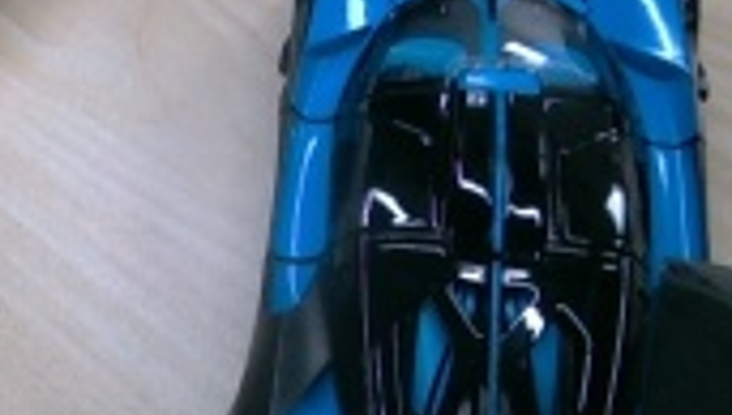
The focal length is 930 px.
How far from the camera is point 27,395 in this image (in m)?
0.148

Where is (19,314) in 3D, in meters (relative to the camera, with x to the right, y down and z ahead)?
(-0.061, 0.019, 0.155)

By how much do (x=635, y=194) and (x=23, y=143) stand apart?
110 millimetres

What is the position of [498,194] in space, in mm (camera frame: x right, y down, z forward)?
(17, -2, 131)

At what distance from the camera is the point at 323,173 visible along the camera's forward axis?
0.143m

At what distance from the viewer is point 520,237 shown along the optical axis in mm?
128

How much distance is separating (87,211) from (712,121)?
0.114 m

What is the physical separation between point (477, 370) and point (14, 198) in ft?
0.311

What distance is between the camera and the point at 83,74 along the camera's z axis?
182 mm

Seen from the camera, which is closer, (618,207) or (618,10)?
(618,207)

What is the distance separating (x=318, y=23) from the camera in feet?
0.518

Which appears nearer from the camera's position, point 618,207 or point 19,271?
point 618,207

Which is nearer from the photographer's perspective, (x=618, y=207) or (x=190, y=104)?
(x=618, y=207)

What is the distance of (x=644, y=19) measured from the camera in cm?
16.0

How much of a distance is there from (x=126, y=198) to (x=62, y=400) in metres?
0.040

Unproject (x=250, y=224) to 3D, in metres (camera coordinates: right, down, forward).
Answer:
(-0.021, 0.003, 0.166)

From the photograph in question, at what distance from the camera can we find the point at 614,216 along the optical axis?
13.2cm

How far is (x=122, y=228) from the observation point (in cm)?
16.5

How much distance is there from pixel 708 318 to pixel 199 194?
0.102 meters

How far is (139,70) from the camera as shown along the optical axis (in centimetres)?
18.3

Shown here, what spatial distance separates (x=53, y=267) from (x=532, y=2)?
3.68 inches
